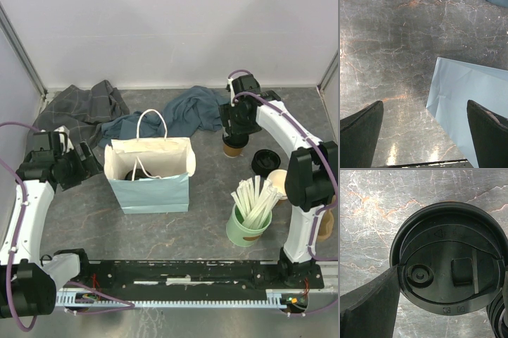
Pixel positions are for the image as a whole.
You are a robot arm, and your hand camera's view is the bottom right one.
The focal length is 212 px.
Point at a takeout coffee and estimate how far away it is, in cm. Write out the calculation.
Position in the image: (450, 258)
Edge pixels: (428, 205), (474, 311)
Apparent size = √((474 − 428)² + (311 − 205)²) = 116 px
Actual size ≈ 8.1 cm
Depth = focal length × actual size / apparent size = 212 × 8.1 / 116 = 14.8 cm
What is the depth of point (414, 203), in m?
0.23
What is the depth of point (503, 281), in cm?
14.4
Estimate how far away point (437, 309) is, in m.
0.15
